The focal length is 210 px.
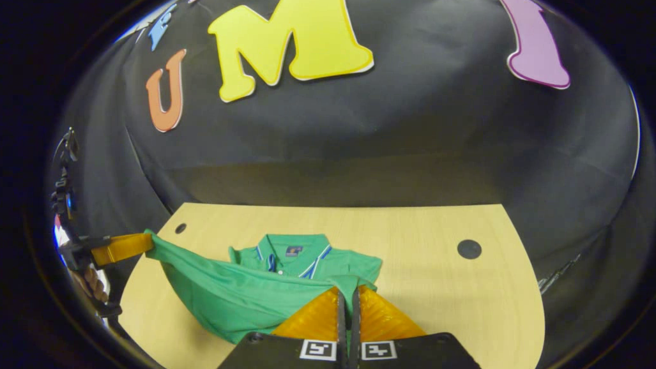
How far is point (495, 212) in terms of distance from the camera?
14.71 inches

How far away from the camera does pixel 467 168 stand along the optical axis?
335mm

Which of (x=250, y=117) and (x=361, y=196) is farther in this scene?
(x=361, y=196)

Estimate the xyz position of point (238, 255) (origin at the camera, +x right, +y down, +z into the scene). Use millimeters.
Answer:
(-215, 181, 423)

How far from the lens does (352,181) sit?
43.5cm

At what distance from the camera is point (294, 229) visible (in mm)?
478

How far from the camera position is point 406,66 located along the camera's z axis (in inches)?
9.64

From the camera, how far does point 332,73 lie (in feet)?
0.955

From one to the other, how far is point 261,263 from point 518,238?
57.2 centimetres

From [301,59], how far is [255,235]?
1.475 feet

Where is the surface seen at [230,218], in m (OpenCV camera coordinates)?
(-0.298, 0.109, 0.566)

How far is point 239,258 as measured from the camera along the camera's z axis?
1.355 feet

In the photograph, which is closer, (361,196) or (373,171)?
(373,171)

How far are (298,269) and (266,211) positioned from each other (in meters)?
0.251

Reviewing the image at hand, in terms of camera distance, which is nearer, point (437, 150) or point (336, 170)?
point (437, 150)

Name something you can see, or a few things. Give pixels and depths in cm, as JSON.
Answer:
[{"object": "collar", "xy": [289, 248], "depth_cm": 42.1}]

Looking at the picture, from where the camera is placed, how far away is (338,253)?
388mm

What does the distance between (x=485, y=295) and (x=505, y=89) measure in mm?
394
